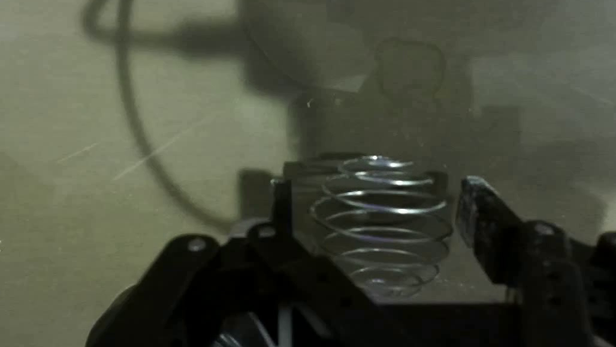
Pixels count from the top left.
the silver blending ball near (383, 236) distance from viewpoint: 19.3 cm
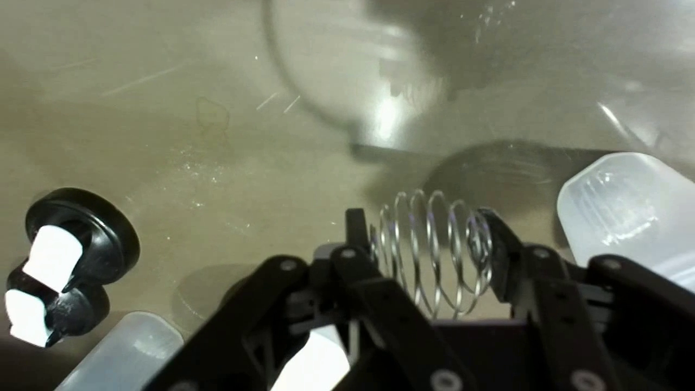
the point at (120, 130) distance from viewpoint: 30.8 cm
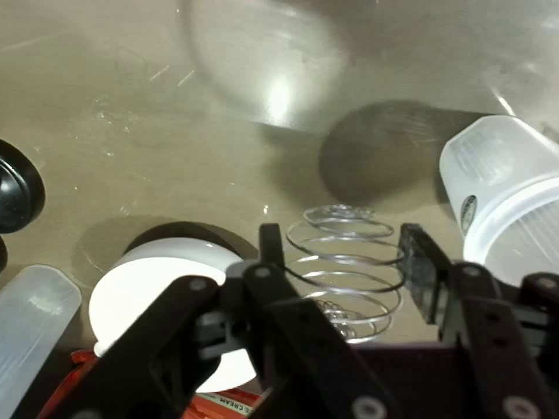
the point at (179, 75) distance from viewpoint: 32.6 cm
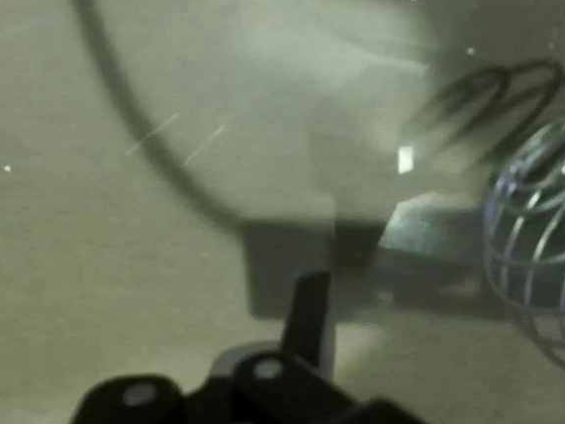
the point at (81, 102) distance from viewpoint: 17.6 cm
